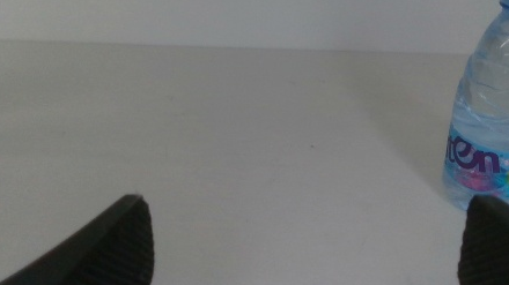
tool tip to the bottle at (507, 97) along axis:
8.0in
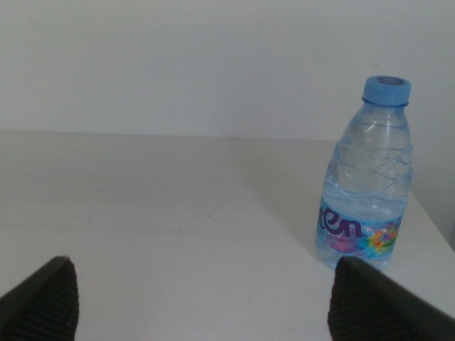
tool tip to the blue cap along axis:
8.1in
